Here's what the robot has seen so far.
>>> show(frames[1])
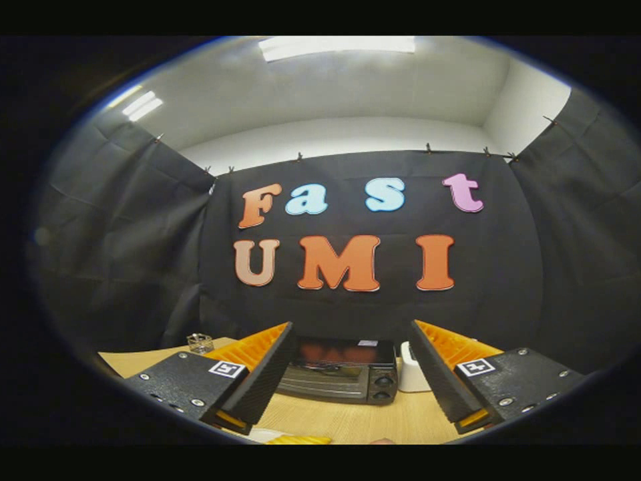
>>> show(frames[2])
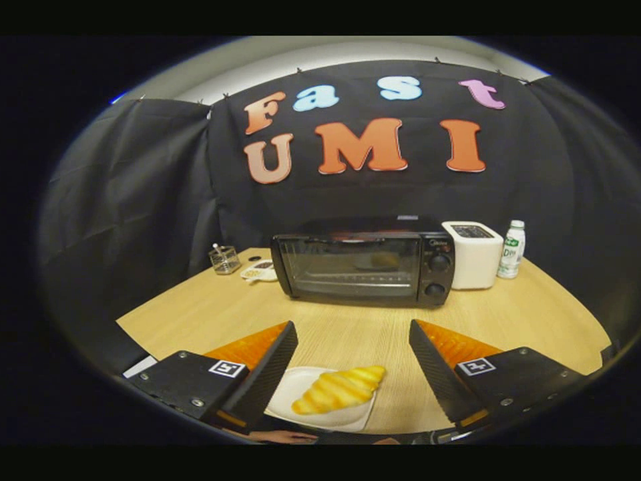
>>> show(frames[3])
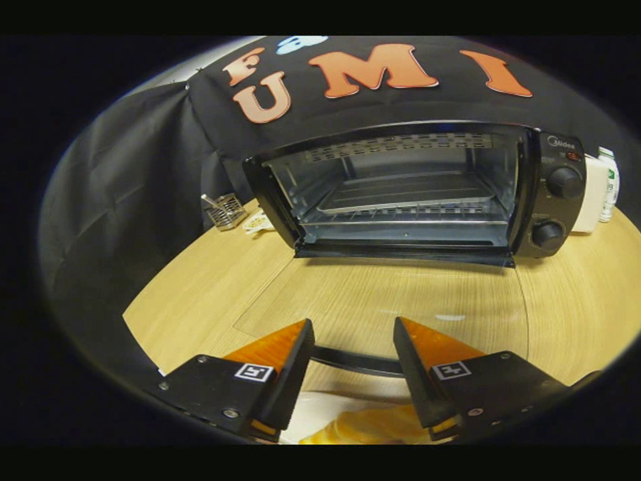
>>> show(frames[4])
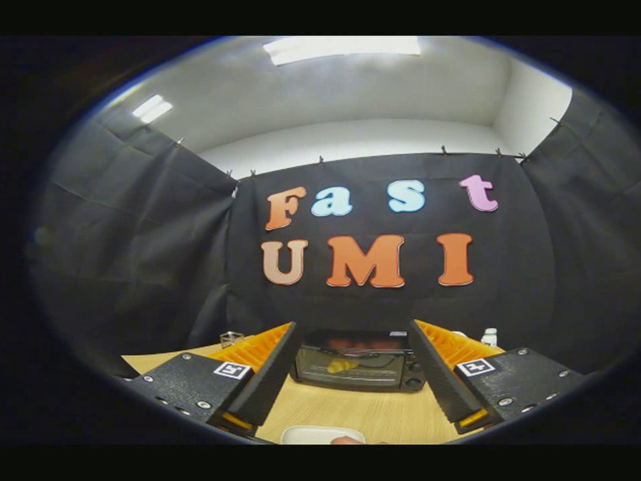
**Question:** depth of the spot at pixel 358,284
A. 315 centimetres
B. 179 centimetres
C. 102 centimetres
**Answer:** C.

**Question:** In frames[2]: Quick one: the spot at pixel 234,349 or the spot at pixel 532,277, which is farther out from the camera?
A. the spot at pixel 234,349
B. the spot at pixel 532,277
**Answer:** B.

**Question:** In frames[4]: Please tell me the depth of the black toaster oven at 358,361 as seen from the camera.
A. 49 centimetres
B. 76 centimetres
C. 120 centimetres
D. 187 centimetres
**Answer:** A.

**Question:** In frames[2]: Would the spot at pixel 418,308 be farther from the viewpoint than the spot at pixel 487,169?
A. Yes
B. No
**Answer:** B.

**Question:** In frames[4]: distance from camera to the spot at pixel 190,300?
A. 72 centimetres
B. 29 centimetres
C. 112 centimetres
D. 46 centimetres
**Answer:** C.

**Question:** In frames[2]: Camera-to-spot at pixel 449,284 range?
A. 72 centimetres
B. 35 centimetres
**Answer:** B.

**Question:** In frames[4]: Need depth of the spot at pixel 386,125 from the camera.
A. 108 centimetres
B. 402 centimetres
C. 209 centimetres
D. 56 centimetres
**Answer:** C.

